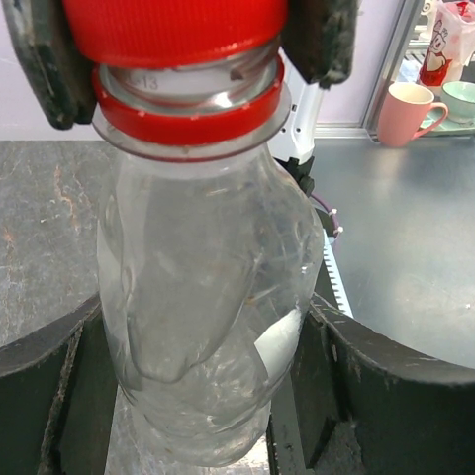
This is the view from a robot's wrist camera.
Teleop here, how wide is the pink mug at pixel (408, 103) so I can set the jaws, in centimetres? ~11.4 cm
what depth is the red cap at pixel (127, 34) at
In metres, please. ~0.051 m
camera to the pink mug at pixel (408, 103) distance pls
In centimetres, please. ~70.8 cm
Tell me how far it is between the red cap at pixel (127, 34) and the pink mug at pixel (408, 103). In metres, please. ~0.789 m
